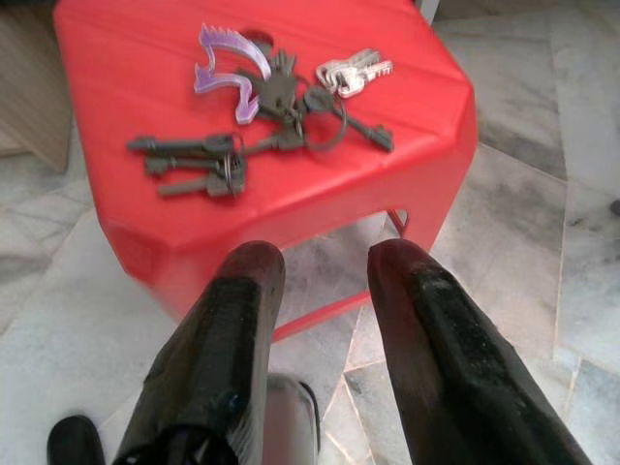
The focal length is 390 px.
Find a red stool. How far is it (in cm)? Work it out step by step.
Pixel: (132, 52)
Opposite edges: (87, 165), (467, 82)
Apparent size = √((467 − 87)² + (165 − 82)²) = 389 px
True size ≈ 26.3 cm
Depth = focal length × true size ÷ apparent size = 390 × 26.3 ÷ 389 = 26.4 cm
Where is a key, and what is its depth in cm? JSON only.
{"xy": [352, 77], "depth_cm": 25.9}
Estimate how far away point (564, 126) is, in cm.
79.6
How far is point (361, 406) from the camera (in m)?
0.590
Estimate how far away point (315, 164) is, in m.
0.242
